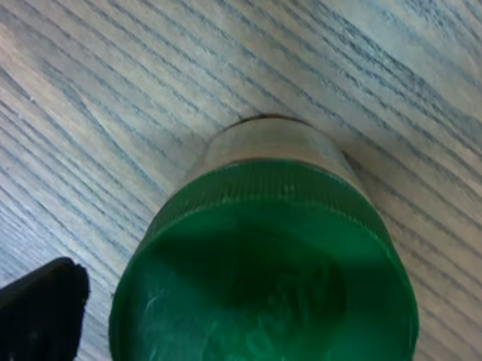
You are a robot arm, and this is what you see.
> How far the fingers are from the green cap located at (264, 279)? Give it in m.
0.015 m.
